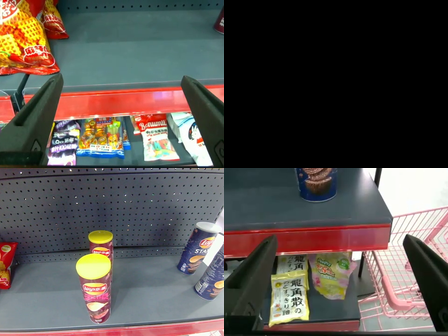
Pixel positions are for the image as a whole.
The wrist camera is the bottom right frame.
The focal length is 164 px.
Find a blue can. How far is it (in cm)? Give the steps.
Pixel: (315, 178)
Edge pixels: (297, 179), (336, 179)
Size in pixels = 336 - 297 = 39 px
Physical size ~ 6.4 cm
Depth = focal length * physical size / size in pixels = 164 * 6.4 / 39 = 26.9 cm
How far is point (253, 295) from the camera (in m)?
0.084
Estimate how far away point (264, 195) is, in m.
0.310
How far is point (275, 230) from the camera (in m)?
0.246
